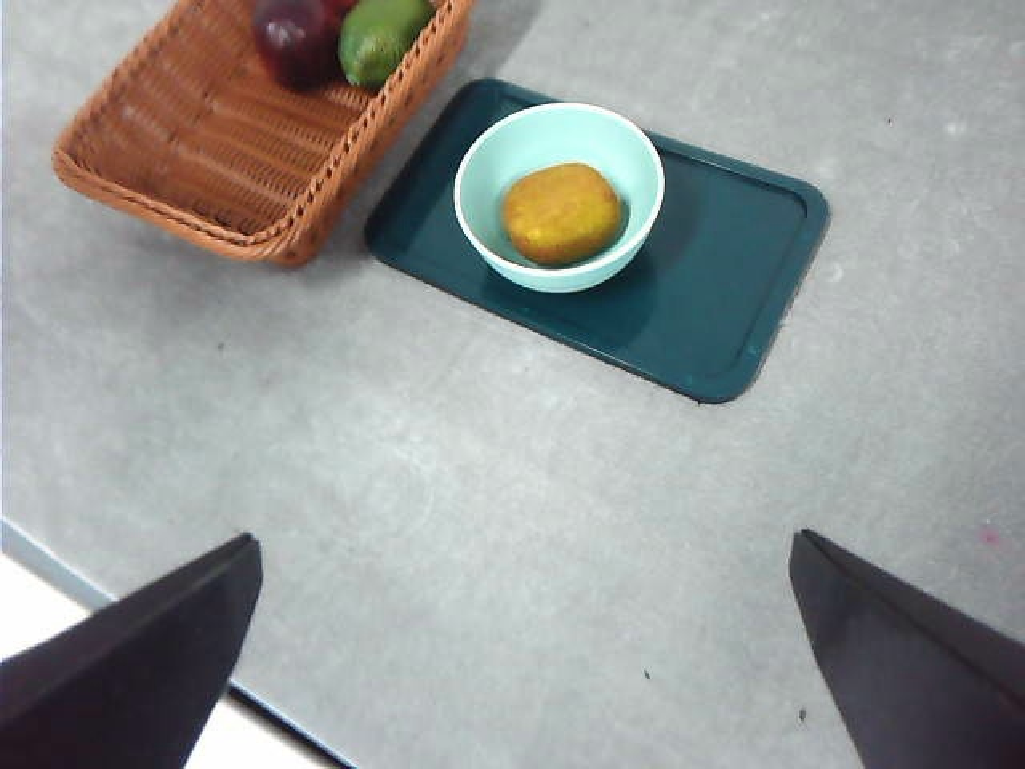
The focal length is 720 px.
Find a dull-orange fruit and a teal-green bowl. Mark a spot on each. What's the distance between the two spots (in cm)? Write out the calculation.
Dull-orange fruit: at (561, 213), depth ≈ 41.7 cm
Teal-green bowl: at (479, 161), depth ≈ 43.5 cm
Offset in the image plane ≈ 6.0 cm
Depth offset = 43.5 − 41.7 = 1.8 cm
Total distance = √(offset in the image plane² + depth offset²) = √(6.0² + 1.8²) = 6.3 cm
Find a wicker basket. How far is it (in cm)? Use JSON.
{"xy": [241, 144], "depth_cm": 51.5}
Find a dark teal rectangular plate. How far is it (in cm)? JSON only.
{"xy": [739, 287], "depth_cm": 43.9}
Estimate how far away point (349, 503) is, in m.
0.41
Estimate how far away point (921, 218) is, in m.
0.45
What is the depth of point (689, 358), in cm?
42.3
